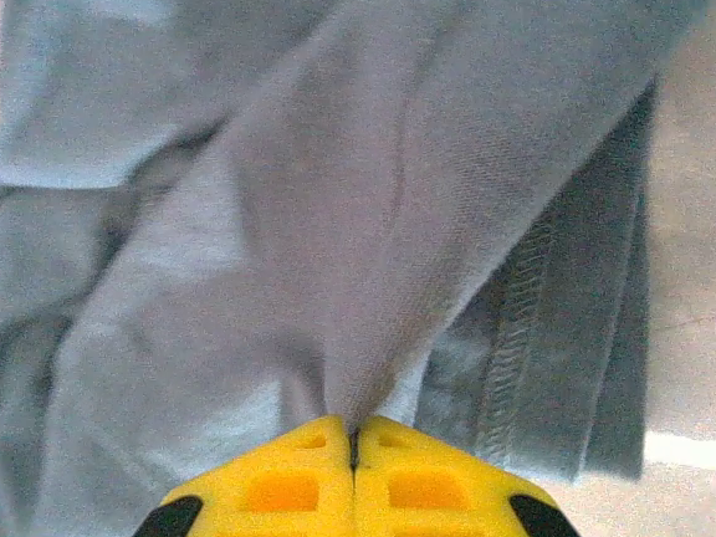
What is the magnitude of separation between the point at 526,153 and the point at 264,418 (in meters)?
0.086

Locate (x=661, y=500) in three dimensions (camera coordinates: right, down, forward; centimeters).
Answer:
(6.7, 5.1, 10.9)

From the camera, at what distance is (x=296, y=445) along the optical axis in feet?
0.257

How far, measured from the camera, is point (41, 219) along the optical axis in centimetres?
15.0

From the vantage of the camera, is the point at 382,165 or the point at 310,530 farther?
the point at 382,165

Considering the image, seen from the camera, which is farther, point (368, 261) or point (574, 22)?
point (368, 261)

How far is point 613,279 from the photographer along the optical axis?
96 millimetres

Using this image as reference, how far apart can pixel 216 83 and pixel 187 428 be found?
0.089m

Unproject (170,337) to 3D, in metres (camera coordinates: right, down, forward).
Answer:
(-0.050, 0.018, 0.129)

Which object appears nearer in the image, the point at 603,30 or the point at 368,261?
the point at 603,30

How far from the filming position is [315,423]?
0.281ft

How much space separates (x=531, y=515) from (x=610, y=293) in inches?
2.05

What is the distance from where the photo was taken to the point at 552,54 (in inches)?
3.19

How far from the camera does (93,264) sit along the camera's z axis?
0.472 ft

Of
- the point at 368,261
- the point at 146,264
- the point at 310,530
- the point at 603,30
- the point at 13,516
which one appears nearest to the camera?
the point at 310,530

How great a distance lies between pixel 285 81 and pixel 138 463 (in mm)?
108

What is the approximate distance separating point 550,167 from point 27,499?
18.4 cm

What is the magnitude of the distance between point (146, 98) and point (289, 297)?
0.065 m

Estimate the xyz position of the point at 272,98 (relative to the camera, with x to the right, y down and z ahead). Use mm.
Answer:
(-19, -37, 106)

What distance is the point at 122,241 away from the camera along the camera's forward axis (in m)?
0.142

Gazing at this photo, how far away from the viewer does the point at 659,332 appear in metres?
0.098

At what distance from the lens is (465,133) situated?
3.33 inches

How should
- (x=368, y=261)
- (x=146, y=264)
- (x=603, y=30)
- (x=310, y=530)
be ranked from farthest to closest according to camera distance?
1. (x=146, y=264)
2. (x=368, y=261)
3. (x=603, y=30)
4. (x=310, y=530)
